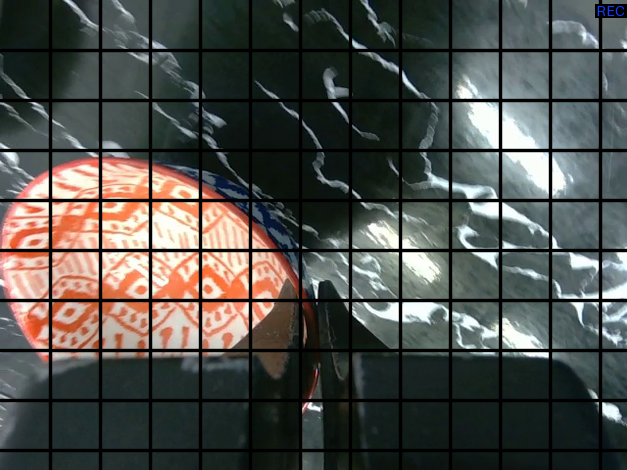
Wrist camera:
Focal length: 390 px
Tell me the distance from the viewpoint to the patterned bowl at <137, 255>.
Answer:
I'd say 162 mm.
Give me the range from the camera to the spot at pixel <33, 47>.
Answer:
Around 144 mm.
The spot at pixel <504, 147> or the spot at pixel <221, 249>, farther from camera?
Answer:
The spot at pixel <221, 249> lies farther out.
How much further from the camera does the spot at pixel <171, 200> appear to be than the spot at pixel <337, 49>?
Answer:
by 21 mm
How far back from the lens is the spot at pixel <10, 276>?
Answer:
Roughly 135 mm from the viewpoint.
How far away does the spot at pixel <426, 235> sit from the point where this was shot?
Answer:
Approximately 154 mm.
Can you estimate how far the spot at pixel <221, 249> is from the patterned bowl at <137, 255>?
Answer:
Straight line: 37 mm.
